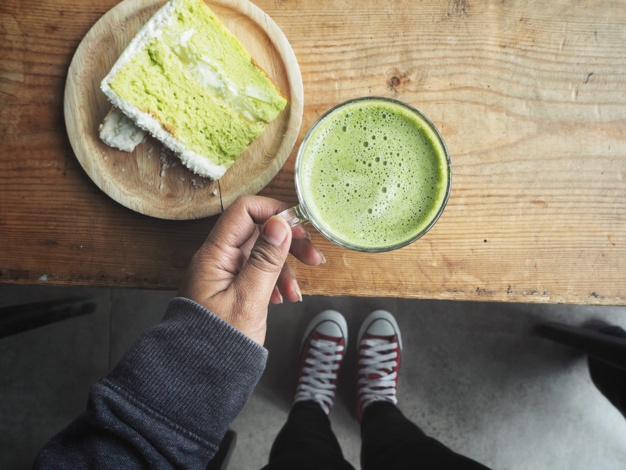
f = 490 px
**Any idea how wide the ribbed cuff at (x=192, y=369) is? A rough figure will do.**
3 in

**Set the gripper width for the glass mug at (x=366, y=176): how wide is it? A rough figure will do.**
4 in

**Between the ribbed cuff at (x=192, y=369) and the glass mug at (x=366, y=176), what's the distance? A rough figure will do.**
6 in

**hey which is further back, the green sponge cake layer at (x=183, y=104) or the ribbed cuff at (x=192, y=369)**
the green sponge cake layer

